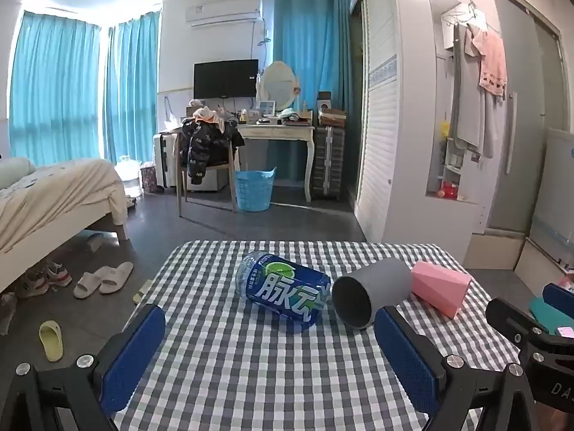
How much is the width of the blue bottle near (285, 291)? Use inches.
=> 2.6in
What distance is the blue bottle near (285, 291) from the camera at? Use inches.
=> 11.6in
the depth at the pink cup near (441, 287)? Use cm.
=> 30.3cm
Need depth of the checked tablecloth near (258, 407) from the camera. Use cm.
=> 20.4cm
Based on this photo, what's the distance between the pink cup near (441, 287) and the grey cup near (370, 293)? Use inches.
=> 5.4in
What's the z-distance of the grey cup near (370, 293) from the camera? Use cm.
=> 27.0cm
